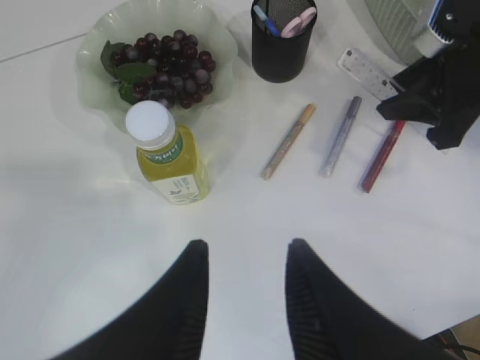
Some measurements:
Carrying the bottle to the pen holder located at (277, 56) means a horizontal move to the right in the frame.
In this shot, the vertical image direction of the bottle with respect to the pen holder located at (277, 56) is down.
